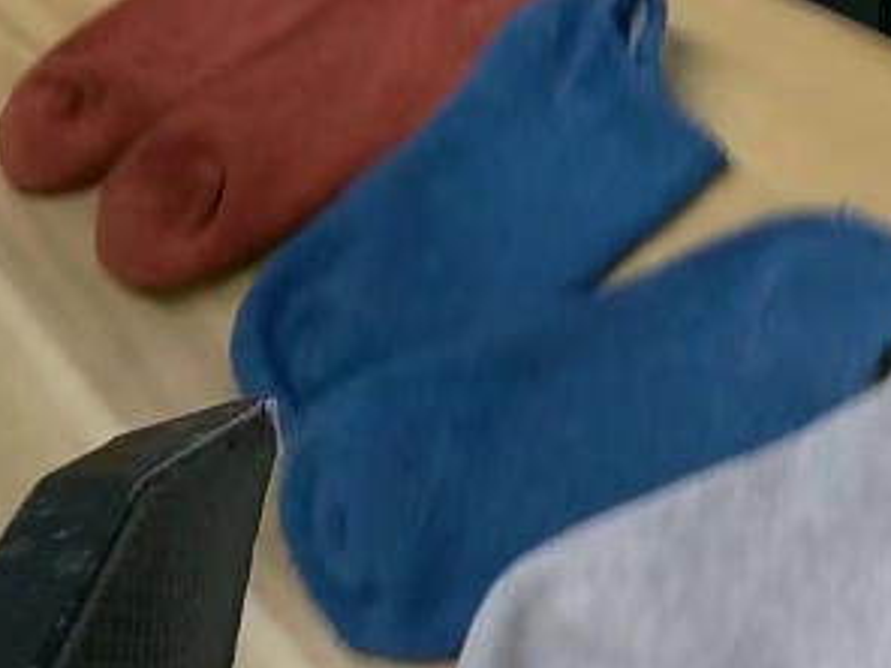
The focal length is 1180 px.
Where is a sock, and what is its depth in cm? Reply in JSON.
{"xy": [453, 458], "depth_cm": 29.3}
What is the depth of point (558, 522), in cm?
28.4
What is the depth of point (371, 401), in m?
0.302
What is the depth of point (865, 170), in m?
0.328
